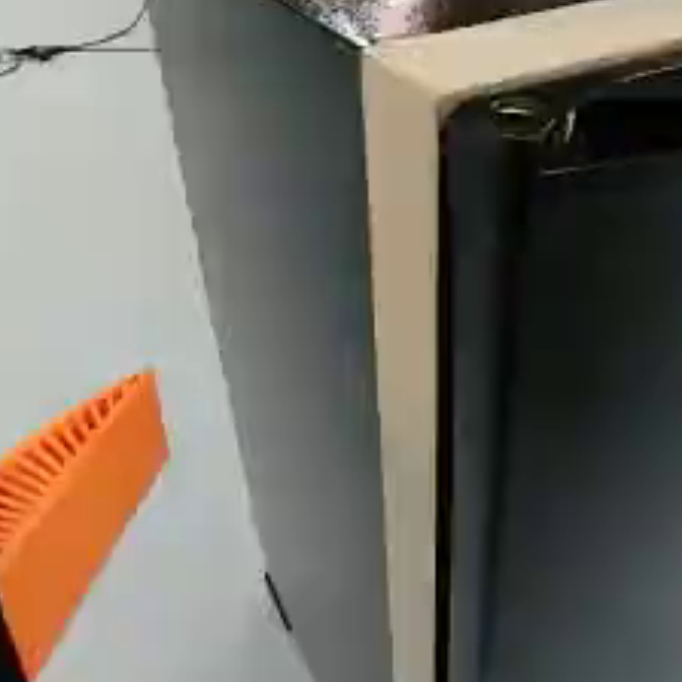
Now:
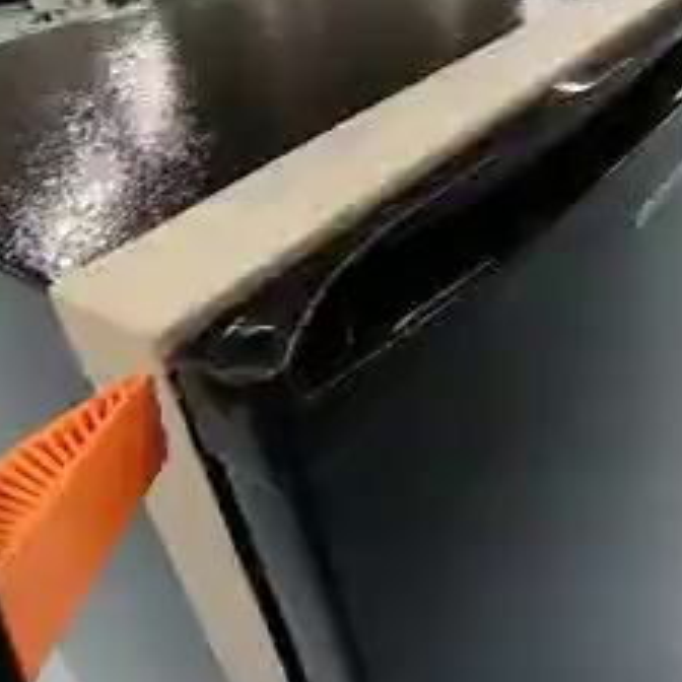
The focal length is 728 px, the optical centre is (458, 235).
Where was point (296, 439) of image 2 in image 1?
[524, 207]
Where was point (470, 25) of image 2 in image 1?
out of view
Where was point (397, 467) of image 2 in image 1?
[586, 276]
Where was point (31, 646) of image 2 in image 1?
on the gripper
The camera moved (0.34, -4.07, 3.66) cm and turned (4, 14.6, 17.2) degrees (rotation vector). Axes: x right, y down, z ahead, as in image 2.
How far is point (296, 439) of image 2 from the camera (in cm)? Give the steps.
In image 1: (524, 207)
Lens distortion: small
Without the rotation = (524, 207) rotated by (-4, -14.6, -17.2) degrees = (336, 267)
Parallax in y = 267 - 439 = -172 px
Pixels from centre = 267 - 235 = 32 px
Depth = (focal length * move down - pixels from centre * move ahead) / parallax = (728 * (-4.07) - 32 * 3.66) / (-172) = (-2962.96 - 117.12) / (-172) = -3080.08 / (-172) = 17.9 cm
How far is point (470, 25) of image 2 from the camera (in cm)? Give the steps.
In image 1: out of view, so can't triangulate
Estimated depth: about 40.0 cm
